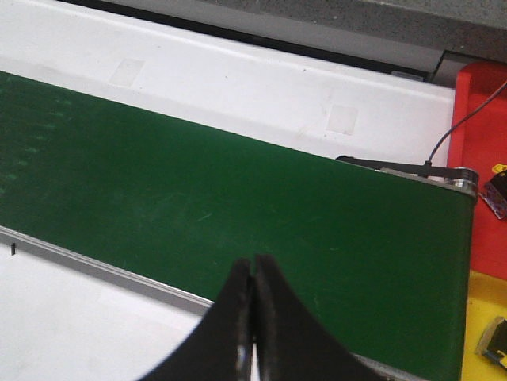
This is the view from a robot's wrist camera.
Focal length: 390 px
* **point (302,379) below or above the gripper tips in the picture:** below
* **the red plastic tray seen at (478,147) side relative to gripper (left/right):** right
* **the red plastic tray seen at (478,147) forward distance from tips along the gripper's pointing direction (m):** 0.310
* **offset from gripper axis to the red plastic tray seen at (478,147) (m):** right: 0.237 / down: 0.042
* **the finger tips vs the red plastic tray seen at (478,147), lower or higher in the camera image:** lower
